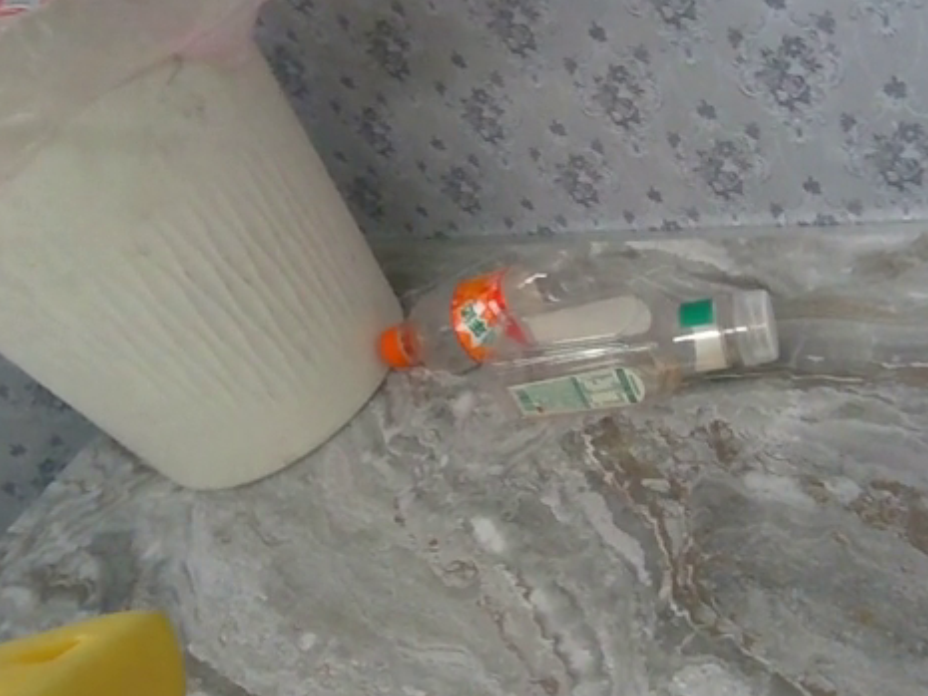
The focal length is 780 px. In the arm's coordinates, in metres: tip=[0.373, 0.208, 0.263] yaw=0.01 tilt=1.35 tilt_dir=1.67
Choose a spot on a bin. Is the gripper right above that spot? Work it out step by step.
Bin: pixel (174, 268)
Where the gripper would land: below the image
Offset right in the image ≈ -0.251 m
Offset up in the image ≈ 0.316 m
Image right, in the arm's axes = (cos(yaw), sin(yaw)) = (cos(0.01), sin(0.01)) = (1.000, 0.010)
Image up, in the arm's axes = (-sin(yaw), cos(yaw)) = (-0.010, 1.000)
Move = offset right × image right + offset up × image up = -0.251 × (1.000, 0.010) + 0.316 × (-0.010, 1.000) = (-0.254, 0.313) m
Target = tip + move = (0.373, 0.208) + (-0.254, 0.313) = (0.119, 0.521) m
Length of the move = √((-0.254)² + 0.313²) = 0.403 m
Lined up (within 0.02 m)? 0.403 ≥ 0.02, so no
